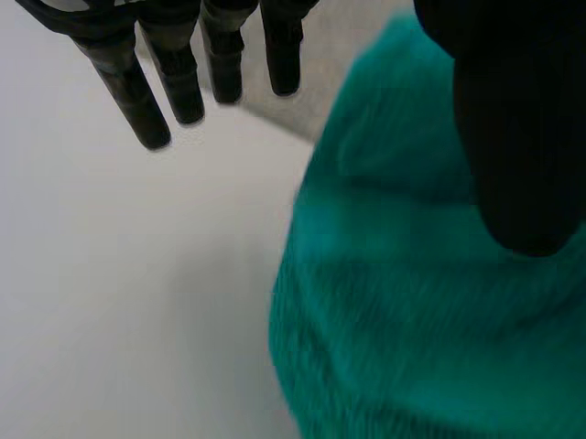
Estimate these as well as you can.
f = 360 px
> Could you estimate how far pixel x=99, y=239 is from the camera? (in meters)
0.338 m
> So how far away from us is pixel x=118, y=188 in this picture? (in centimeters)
37.6 cm
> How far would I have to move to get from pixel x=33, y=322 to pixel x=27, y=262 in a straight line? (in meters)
0.054 m
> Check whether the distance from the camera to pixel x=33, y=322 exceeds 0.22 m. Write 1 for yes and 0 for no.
1
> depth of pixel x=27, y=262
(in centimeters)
30.2 cm
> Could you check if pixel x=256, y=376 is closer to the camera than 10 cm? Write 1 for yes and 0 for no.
0
